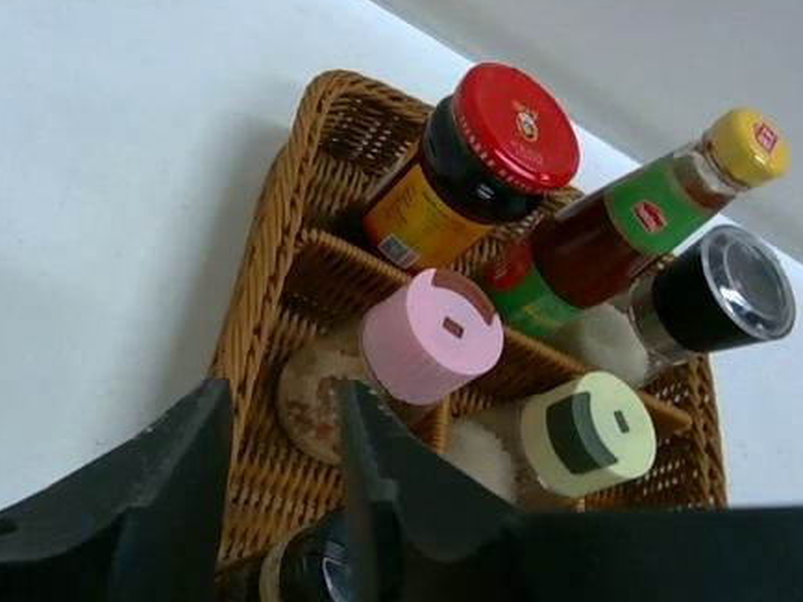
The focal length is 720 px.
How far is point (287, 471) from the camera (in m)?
0.343
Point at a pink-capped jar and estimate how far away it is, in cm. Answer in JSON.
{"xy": [432, 338], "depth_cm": 27.4}
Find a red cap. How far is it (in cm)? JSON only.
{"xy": [513, 125], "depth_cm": 31.1}
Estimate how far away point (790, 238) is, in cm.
69.9
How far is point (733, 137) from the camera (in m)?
0.286
